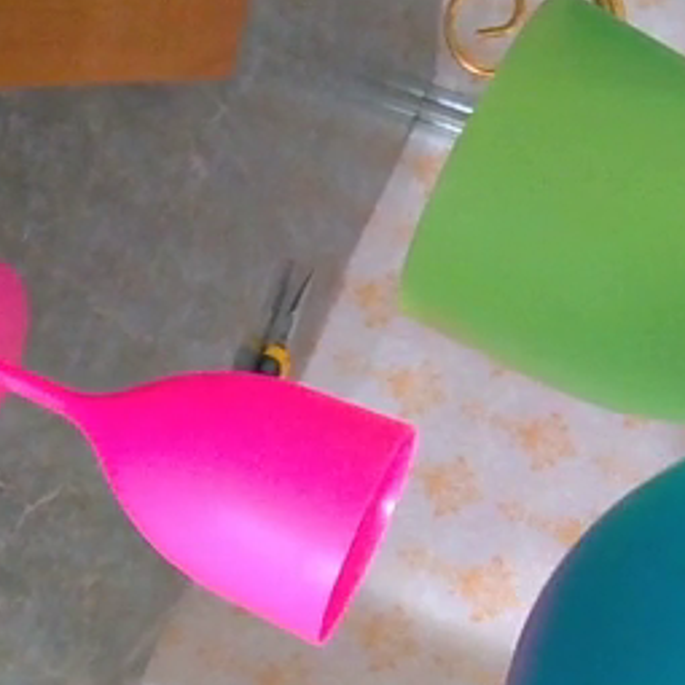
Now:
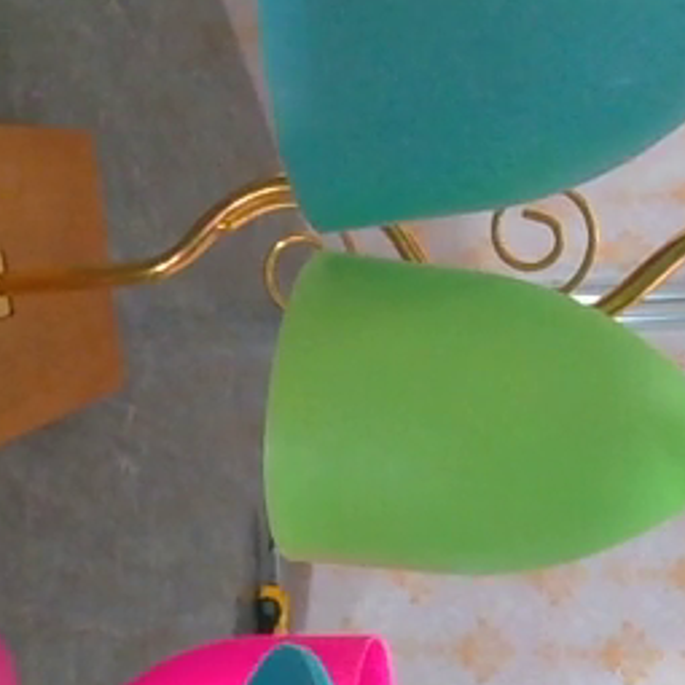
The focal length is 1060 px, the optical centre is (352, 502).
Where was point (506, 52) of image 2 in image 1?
out of view
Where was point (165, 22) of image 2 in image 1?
out of view
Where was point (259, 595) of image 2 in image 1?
[264, 351]
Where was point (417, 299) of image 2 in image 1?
[655, 82]
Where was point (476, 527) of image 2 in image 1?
[614, 350]
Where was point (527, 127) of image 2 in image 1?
out of view
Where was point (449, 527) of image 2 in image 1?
[587, 340]
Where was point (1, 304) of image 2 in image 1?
out of view
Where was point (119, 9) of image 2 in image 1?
out of view
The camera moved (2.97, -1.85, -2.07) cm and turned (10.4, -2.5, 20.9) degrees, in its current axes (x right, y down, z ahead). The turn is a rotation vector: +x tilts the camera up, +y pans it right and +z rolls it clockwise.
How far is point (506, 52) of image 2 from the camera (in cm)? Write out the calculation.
Same point in image 1: out of view, so can't triangulate
Estimated depth ≈ 21.7 cm
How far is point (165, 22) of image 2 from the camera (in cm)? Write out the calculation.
Same point in image 1: out of view, so can't triangulate
Estimated depth ≈ 63.4 cm
